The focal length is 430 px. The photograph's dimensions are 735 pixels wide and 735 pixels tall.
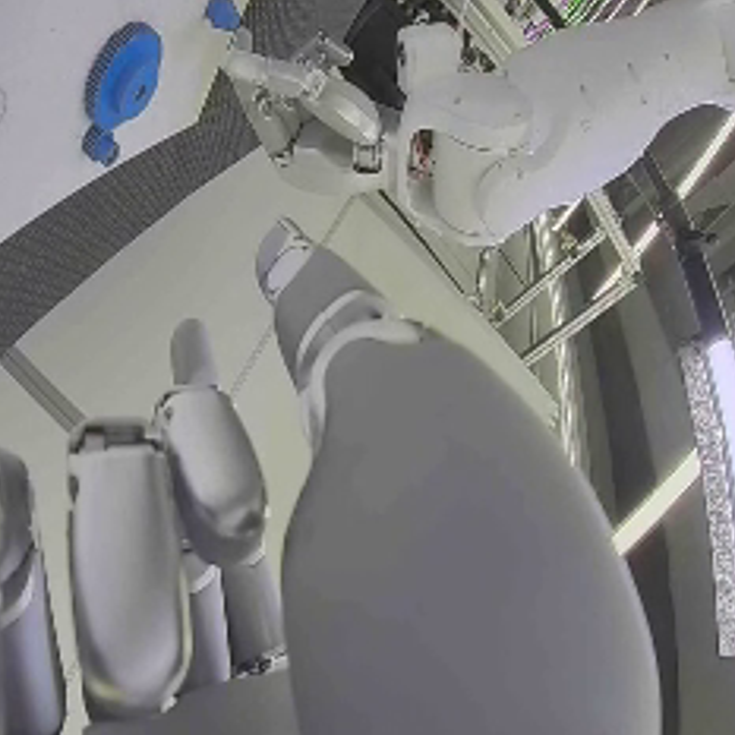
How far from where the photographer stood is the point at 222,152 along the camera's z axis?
536 millimetres

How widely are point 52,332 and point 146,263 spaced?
0.298m

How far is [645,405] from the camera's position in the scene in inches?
98.44

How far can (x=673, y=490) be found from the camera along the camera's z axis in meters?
1.363

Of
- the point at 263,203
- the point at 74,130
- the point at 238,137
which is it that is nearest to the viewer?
the point at 74,130

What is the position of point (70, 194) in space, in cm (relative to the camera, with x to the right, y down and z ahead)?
(-21.6, -11.1, 25.9)

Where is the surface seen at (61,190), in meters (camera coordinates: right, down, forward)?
(-0.210, -0.107, 0.241)

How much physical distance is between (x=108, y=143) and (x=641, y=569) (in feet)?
8.659

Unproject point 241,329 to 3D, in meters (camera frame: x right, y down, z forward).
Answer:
(-0.359, -0.090, 1.182)

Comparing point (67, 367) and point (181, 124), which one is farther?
point (67, 367)

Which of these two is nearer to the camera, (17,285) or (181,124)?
(17,285)

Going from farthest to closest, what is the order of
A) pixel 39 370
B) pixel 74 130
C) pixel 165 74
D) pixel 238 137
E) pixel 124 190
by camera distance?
pixel 39 370 > pixel 238 137 > pixel 124 190 > pixel 165 74 > pixel 74 130

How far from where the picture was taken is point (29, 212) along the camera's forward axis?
21.8cm

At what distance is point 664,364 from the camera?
250.3 centimetres

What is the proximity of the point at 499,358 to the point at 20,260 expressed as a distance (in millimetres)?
1277

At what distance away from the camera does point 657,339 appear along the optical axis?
2648 millimetres

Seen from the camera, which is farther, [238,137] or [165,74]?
[238,137]

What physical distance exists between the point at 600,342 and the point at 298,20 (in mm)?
3289

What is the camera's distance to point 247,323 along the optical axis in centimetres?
119.2

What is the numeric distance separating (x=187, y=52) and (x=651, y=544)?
2625mm

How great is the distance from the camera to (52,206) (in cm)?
24.5

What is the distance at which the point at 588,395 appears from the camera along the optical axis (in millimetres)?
2827

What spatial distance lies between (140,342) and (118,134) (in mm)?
883
